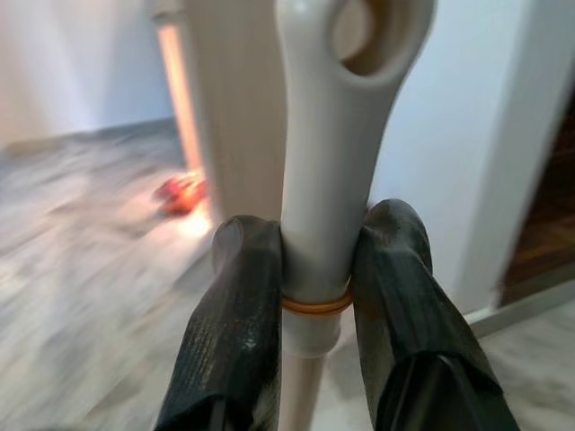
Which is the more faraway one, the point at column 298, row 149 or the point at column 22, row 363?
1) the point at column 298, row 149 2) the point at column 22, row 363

2) the point at column 22, row 363

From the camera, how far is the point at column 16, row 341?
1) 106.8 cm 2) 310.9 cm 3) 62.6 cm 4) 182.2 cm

1) 106.8 cm

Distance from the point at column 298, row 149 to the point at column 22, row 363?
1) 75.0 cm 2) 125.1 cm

2) 125.1 cm

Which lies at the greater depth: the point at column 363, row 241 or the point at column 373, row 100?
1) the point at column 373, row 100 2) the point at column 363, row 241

2) the point at column 363, row 241

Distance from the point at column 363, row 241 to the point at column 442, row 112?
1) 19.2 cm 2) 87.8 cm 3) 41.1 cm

2) 87.8 cm

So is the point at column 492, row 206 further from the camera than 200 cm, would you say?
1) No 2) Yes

1) No

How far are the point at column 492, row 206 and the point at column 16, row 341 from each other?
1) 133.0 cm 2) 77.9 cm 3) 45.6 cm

1) 133.0 cm

